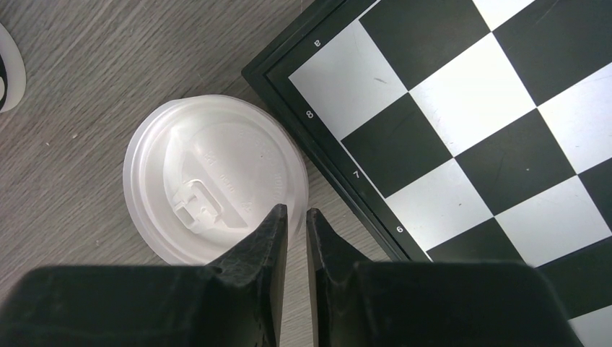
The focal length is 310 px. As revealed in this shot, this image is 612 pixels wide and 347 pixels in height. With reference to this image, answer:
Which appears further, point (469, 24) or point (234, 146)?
point (234, 146)

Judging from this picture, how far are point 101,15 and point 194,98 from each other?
0.069m

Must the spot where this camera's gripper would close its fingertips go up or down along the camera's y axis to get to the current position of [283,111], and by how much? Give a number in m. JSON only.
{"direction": "up", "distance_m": 0.047}

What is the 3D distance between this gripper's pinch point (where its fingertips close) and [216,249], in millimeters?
49

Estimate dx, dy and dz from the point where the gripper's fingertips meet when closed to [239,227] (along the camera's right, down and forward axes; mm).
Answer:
(-29, 8, 13)

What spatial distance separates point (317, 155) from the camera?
14.5 centimetres

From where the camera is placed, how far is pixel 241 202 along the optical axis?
0.520 ft

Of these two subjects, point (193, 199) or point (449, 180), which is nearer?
point (449, 180)

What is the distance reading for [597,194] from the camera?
13.1 cm

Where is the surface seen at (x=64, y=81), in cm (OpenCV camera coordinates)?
(-13.3, -5.4, 17.3)

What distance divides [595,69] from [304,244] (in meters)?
0.153

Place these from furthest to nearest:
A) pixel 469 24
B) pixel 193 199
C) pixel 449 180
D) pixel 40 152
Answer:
pixel 40 152 > pixel 193 199 > pixel 449 180 > pixel 469 24

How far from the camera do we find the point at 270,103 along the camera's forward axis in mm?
139

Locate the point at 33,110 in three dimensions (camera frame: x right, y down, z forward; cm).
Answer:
(-16.0, -4.0, 18.3)

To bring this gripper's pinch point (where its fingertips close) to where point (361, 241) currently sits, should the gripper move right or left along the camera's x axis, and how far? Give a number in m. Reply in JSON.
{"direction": "right", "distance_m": 0.037}

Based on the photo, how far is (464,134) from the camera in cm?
13.1

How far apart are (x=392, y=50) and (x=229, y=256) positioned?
0.099 m

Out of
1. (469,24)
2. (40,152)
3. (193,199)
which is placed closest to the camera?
(469,24)

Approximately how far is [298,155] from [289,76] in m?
0.036

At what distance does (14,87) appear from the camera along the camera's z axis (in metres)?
0.172

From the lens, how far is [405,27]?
120 millimetres

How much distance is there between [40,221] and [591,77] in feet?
1.033

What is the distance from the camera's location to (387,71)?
0.127m

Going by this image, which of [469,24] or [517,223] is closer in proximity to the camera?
[469,24]

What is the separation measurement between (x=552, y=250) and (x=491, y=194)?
0.042 m

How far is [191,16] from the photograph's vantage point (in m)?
0.150

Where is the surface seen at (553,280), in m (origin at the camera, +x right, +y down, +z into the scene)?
(0.122, 0.050, 0.150)
